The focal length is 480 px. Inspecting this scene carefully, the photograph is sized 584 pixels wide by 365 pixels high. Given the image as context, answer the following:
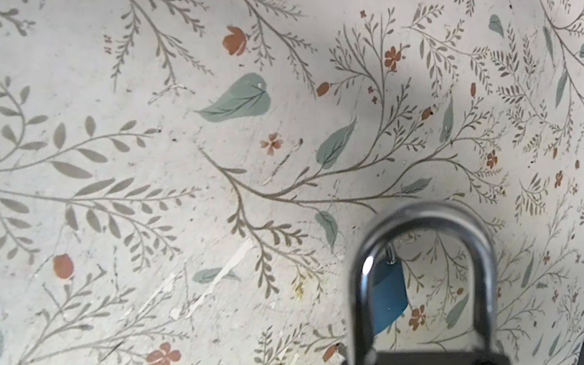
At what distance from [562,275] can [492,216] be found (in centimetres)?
18.3

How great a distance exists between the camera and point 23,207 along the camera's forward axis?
20.2cm

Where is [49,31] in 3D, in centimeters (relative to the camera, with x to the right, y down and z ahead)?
(-7.9, -4.9, 19.0)

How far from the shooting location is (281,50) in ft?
0.776

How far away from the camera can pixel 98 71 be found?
0.201m

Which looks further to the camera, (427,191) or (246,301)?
(427,191)

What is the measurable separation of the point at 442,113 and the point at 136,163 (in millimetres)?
188

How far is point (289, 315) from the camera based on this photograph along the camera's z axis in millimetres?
284

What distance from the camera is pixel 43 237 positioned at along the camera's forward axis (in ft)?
0.683

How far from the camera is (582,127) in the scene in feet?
1.425

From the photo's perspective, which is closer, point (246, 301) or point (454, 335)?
point (246, 301)

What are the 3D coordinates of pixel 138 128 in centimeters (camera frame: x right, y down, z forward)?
(-5.7, -2.1, 21.4)

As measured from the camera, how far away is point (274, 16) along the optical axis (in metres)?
0.229

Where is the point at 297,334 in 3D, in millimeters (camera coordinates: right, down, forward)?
(7, 79, 290)

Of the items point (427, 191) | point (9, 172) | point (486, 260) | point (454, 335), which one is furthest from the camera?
point (454, 335)

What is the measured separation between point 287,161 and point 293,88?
3.5 centimetres

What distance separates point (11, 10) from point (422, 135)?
213mm

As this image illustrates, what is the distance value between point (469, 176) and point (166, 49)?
23.1 centimetres

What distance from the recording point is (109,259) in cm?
22.3

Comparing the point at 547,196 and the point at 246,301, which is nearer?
the point at 246,301

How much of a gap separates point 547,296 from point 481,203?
0.629 ft

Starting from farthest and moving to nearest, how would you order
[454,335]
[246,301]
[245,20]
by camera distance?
[454,335]
[246,301]
[245,20]

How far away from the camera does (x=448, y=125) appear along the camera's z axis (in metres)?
0.317
